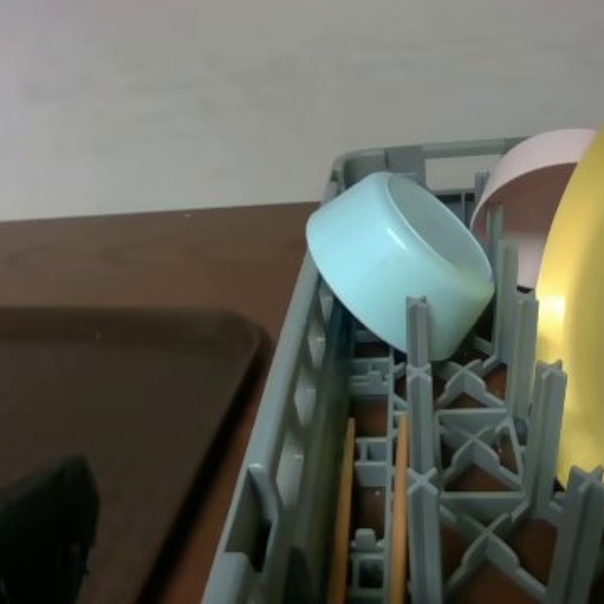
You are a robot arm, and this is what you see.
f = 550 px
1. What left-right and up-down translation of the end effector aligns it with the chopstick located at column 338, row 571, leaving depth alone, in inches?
left 0.3 inches and down 5.1 inches
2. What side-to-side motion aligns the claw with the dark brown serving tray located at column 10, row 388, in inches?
left 9.6 inches
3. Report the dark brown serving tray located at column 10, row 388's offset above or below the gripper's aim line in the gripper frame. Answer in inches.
down 5.7 inches
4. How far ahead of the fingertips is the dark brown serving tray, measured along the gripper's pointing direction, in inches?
about 9.8 inches
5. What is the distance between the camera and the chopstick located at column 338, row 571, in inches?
about 9.1 inches
